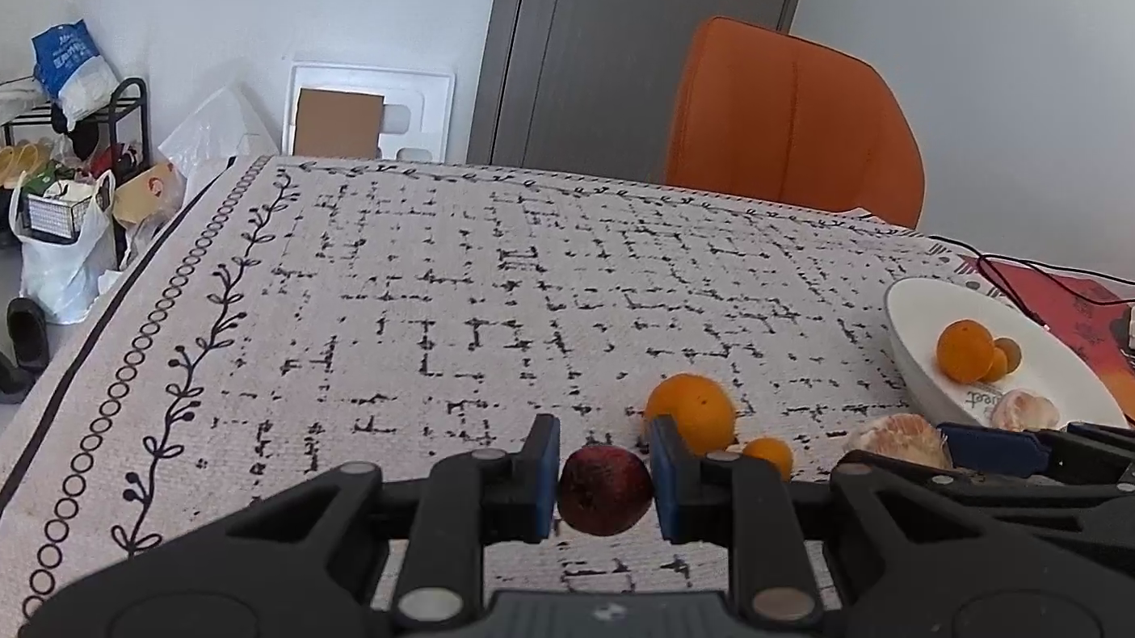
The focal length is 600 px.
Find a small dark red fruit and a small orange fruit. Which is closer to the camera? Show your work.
Small dark red fruit: at (607, 493), depth ~ 12.4 cm
Small orange fruit: at (701, 409), depth ~ 23.5 cm
Comparison: 12.4 < 23.5
Closer: small dark red fruit
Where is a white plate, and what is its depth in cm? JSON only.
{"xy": [921, 310], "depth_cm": 37.9}
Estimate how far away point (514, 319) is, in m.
0.304
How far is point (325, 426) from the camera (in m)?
0.211
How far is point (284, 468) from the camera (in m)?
0.189
